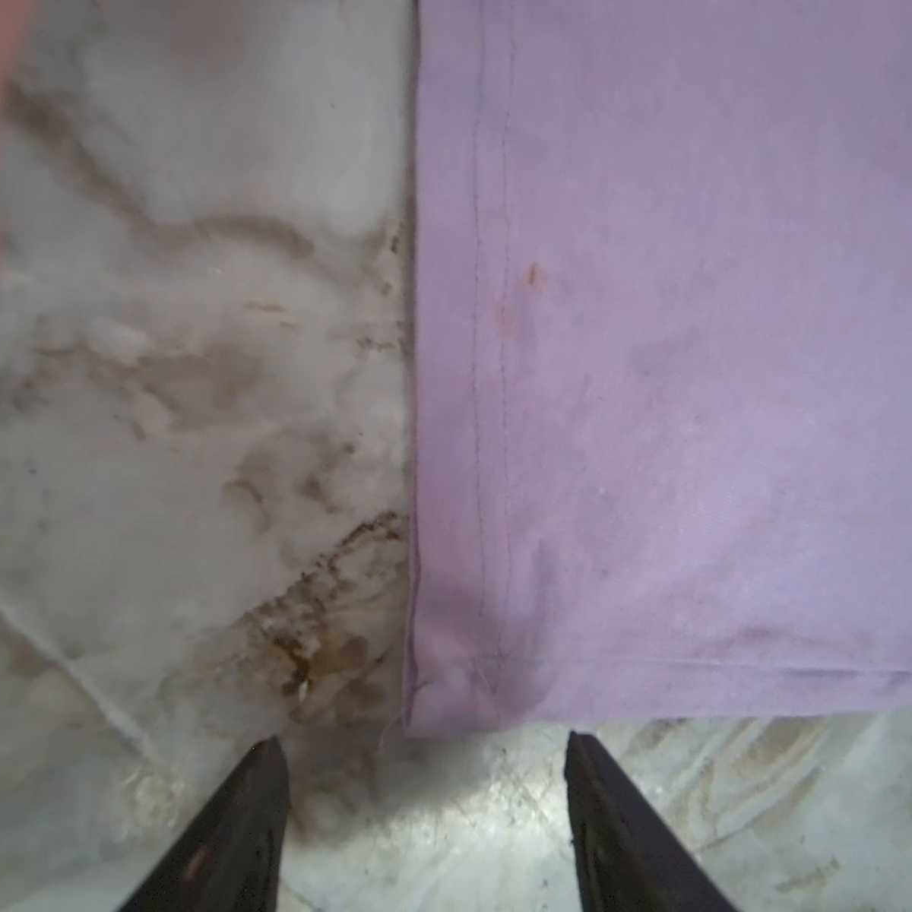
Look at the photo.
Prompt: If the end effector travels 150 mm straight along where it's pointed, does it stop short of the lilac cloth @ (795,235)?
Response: no

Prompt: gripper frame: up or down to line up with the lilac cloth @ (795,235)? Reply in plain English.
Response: For pointing at the lilac cloth @ (795,235), the required vertical shift in the gripper frame is up.

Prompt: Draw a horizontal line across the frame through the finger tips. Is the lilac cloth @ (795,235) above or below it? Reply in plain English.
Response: In the frame, the lilac cloth @ (795,235) is above the finger tips.

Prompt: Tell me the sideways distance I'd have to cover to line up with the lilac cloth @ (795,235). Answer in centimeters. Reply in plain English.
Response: With respect to the gripper tips, the lateral displacement of the lilac cloth @ (795,235) is 8.8 cm right.

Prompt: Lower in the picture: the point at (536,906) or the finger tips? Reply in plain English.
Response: In the picture, the point at (536,906) appears lower than the finger tips.

